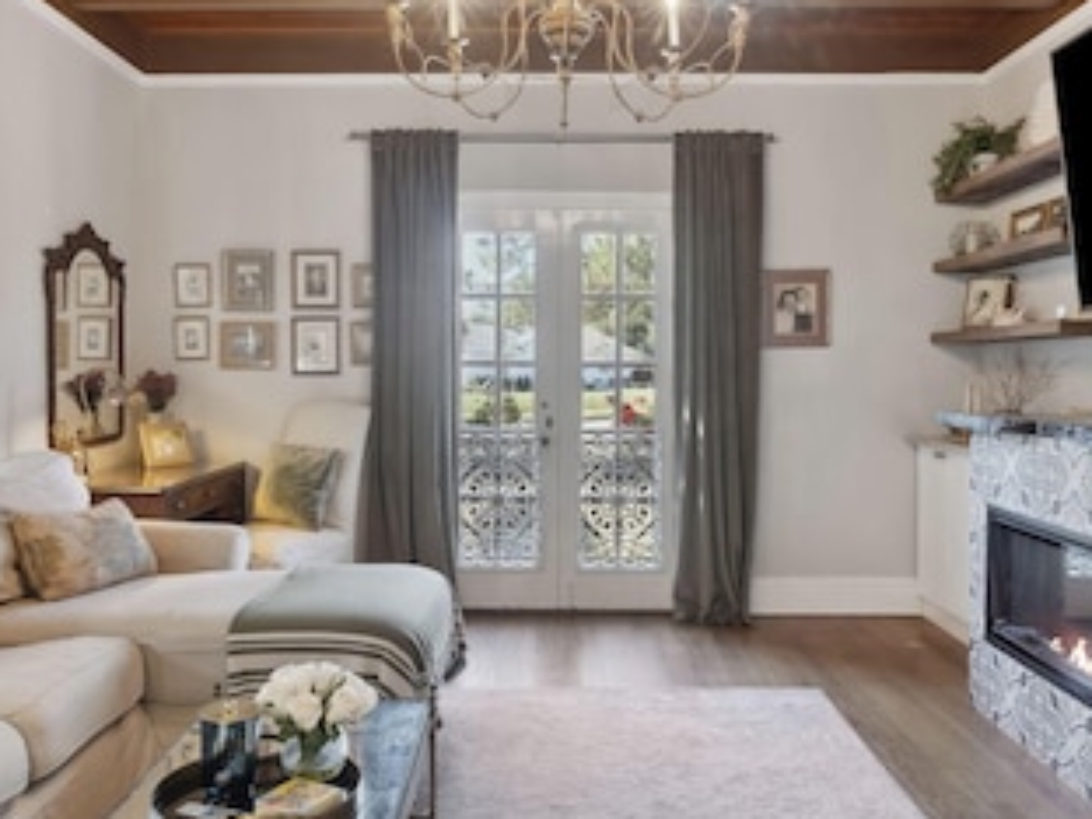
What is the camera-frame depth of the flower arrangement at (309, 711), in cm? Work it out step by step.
Edge pixels: (345, 666), (285, 767)
Actual span across the view ≈ 21.9 cm
Apparent span = sqrt((345 - 285)^2 + (767 - 666)^2) = 117 px
Focal length ≈ 1120 px
Depth = focal length * actual span / apparent span = 1120 * 21.9 / 117 = 209.6 cm
